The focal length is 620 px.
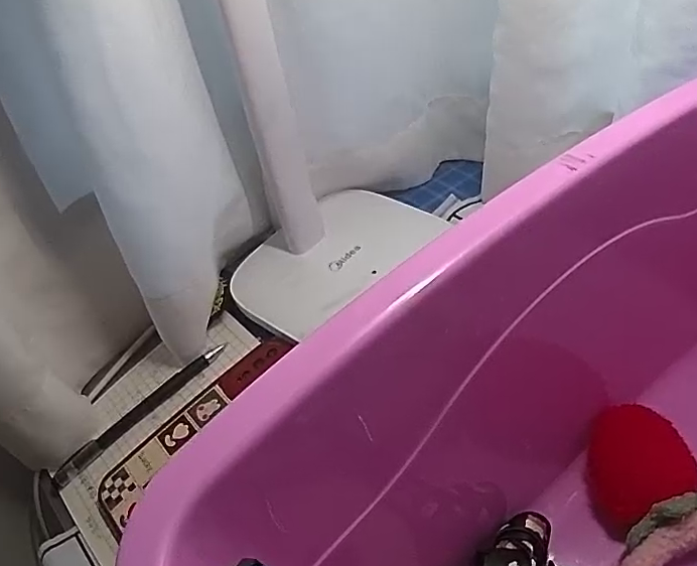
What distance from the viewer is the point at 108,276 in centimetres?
41.7

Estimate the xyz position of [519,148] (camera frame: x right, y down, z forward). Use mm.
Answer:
(112, -94, 404)

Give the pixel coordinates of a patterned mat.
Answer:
(155, 455)

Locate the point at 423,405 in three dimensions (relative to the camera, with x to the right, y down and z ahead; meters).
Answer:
(0.023, 0.037, 0.186)

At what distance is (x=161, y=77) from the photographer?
314 millimetres

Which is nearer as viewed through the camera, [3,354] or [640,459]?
[640,459]

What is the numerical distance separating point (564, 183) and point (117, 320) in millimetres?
351

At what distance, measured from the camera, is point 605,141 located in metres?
0.20

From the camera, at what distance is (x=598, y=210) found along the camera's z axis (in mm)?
201

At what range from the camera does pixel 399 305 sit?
161 mm

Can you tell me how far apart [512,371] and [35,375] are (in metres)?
0.29

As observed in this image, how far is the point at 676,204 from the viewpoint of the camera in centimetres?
23.5

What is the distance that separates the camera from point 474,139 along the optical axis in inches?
19.51

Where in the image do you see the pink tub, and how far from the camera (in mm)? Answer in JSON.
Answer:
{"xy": [325, 373], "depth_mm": 152}

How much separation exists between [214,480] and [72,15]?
23.6 cm

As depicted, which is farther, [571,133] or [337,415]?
[571,133]

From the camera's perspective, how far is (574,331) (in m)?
0.23

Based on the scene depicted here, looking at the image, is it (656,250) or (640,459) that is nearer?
(656,250)

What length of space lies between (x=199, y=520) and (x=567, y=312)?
15.0 cm

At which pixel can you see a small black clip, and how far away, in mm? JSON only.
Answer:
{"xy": [511, 558], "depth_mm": 246}
